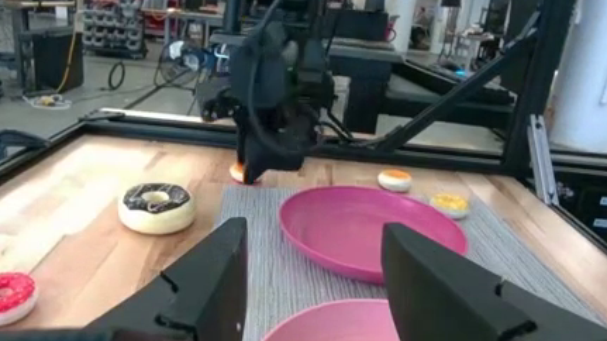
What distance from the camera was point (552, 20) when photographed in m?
0.650

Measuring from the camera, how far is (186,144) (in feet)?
2.213

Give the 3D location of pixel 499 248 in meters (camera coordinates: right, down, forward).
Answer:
(0.203, 0.081, 0.486)

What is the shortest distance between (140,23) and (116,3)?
0.265 meters

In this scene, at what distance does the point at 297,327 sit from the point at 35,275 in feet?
0.690

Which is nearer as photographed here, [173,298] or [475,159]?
[173,298]

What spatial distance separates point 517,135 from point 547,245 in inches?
10.06

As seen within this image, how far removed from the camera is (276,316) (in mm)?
340

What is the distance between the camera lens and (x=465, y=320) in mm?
72

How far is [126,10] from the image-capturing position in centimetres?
406.4

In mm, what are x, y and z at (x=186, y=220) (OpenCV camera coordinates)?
(-115, 49, 443)

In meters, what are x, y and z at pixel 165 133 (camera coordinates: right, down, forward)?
(-0.208, -0.056, 0.673)

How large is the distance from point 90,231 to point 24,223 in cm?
6.3

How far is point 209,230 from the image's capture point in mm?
443

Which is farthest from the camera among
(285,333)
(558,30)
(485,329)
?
(558,30)

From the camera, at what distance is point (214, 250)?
0.283ft

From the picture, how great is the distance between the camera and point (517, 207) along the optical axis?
1.963ft

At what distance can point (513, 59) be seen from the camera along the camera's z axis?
0.681m

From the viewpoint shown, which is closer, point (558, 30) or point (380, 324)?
point (380, 324)

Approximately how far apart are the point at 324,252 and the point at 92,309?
205 mm

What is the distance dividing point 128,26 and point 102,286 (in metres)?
4.291

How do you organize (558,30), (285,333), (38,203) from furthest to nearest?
(558,30) > (38,203) > (285,333)

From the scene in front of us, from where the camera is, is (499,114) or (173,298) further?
(499,114)
